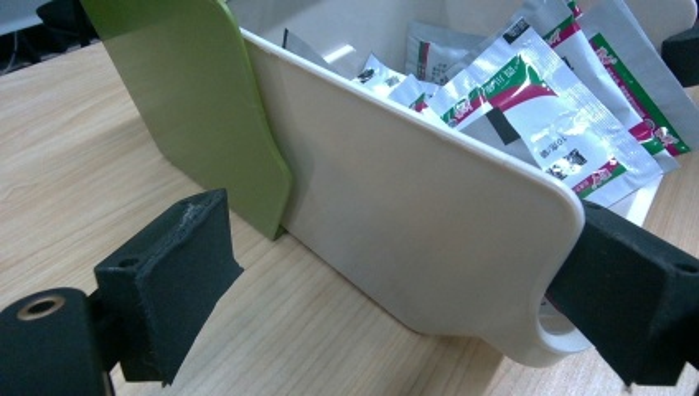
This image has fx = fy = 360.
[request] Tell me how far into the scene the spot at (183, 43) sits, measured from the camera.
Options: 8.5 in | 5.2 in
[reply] 5.2 in
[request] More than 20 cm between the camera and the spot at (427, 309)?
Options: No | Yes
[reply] No
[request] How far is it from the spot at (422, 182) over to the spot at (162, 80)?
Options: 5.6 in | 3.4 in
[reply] 5.6 in
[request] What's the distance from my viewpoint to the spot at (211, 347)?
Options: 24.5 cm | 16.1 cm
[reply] 16.1 cm
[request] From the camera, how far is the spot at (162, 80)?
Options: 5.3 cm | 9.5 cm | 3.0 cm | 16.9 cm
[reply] 16.9 cm
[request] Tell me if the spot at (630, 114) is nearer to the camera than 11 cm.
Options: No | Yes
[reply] No
